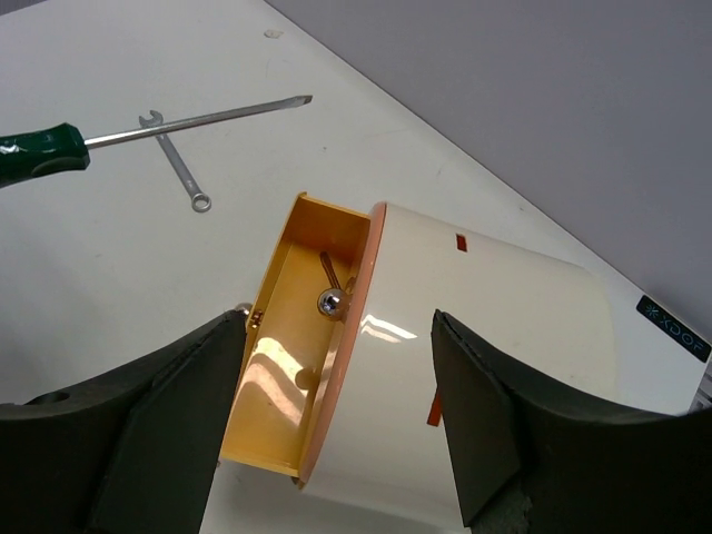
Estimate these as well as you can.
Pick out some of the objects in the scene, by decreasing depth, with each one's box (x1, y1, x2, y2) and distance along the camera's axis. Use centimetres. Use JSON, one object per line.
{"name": "silver wrench", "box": [139, 110, 211, 212], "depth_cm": 56.1}
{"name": "green handled screwdriver", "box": [0, 96, 313, 188], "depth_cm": 21.8}

